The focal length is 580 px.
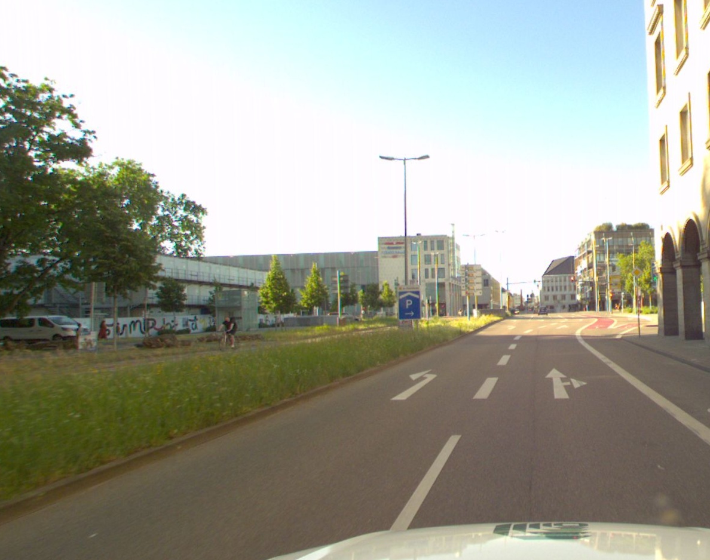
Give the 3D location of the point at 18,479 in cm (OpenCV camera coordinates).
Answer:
(-257, 162, 572)

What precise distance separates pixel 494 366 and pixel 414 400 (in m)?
5.67

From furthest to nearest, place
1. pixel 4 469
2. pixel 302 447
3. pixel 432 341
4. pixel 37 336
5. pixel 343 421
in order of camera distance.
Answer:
pixel 37 336 → pixel 432 341 → pixel 343 421 → pixel 302 447 → pixel 4 469

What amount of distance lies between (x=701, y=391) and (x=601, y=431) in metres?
3.81

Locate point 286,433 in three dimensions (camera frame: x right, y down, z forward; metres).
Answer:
(-0.74, 1.89, 7.72)

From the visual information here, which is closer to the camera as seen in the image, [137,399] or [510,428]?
[510,428]

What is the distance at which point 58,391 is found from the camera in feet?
24.7

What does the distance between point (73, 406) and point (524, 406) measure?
567 cm

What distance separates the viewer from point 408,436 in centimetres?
702

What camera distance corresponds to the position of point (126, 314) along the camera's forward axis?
232 ft

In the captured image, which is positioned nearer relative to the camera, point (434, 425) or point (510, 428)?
point (510, 428)

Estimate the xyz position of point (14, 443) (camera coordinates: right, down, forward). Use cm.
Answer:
(-276, 141, 610)

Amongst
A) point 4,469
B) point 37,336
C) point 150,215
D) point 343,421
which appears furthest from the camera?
point 150,215

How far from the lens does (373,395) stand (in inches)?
419

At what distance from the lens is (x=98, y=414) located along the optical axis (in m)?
6.85

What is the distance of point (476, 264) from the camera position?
50.8 meters

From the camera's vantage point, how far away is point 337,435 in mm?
7345

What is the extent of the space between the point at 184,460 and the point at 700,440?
553cm

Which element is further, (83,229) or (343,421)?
(83,229)

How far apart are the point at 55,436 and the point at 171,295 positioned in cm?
6286

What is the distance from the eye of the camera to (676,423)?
6522 mm

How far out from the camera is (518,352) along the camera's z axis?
19.2 m

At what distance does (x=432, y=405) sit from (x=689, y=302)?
50.5ft
